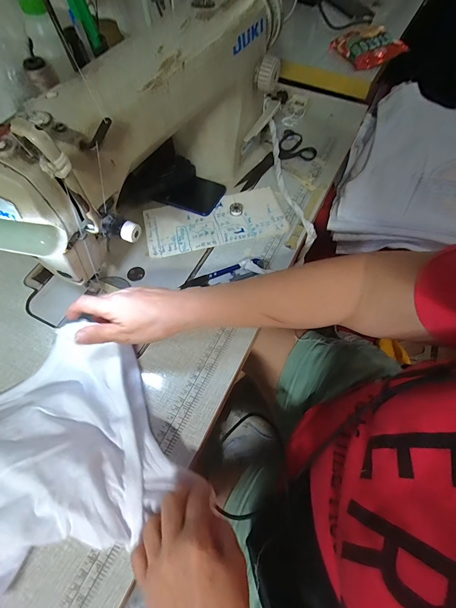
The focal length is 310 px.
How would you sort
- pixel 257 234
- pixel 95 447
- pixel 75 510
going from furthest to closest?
pixel 257 234
pixel 95 447
pixel 75 510

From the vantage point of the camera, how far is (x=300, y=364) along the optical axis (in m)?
0.54

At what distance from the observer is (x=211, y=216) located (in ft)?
1.59

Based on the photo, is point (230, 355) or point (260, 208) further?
point (260, 208)

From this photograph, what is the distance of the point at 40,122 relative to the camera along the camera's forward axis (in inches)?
9.26

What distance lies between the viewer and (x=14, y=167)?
0.22 metres

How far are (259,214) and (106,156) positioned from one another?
0.27 m

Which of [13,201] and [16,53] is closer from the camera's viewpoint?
[13,201]

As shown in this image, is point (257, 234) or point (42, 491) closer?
point (42, 491)

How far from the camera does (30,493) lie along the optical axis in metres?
0.26

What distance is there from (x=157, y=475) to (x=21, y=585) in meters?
0.15

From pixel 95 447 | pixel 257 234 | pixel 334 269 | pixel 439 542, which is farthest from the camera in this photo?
pixel 257 234

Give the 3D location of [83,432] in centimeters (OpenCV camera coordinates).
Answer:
(-14.4, 12.9, 30.6)

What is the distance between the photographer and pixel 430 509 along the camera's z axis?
0.711 feet

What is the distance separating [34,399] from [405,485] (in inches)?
14.03

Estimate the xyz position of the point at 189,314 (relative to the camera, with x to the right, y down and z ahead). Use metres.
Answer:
(-0.040, 0.011, 0.316)

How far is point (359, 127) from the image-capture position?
673mm

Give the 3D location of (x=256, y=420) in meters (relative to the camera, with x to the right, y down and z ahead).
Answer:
(0.096, 0.392, 1.026)

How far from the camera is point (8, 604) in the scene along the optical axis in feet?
0.87

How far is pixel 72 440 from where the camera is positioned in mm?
294

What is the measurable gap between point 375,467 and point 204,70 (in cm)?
44.8

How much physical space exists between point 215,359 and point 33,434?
19.8 centimetres

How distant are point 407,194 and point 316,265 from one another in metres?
0.38
